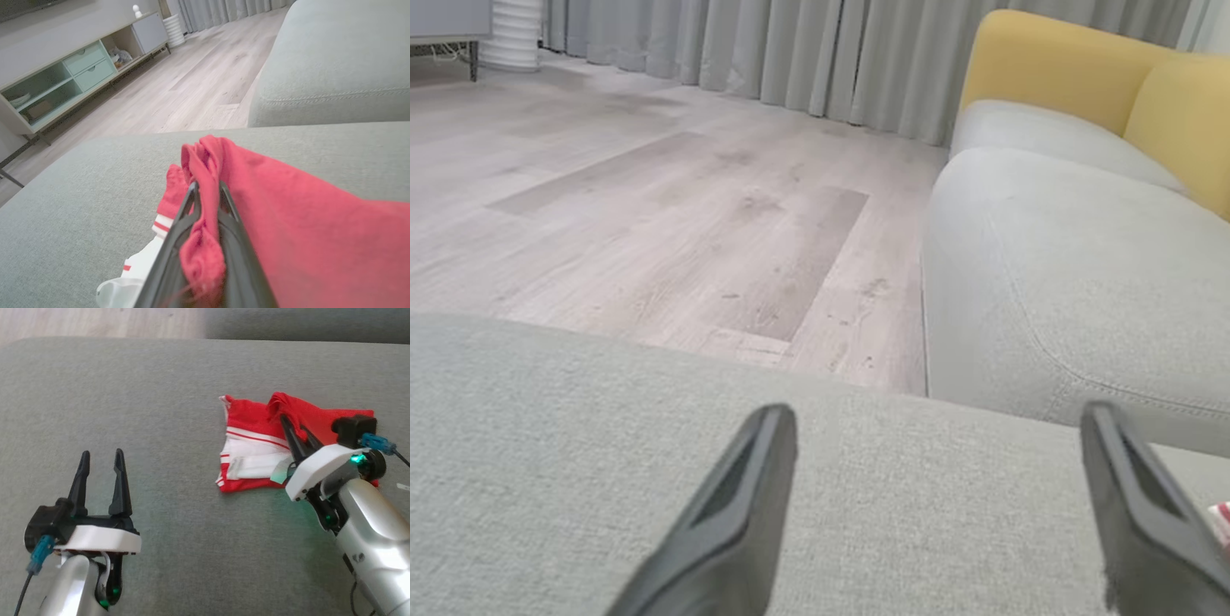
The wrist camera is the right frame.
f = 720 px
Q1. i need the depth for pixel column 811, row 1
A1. 135.9 in

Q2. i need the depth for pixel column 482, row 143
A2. 81.4 in

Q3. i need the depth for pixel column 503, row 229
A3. 60.2 in

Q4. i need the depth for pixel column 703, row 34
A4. 141.3 in

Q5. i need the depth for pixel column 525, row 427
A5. 12.6 in

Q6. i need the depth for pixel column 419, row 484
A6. 10.9 in

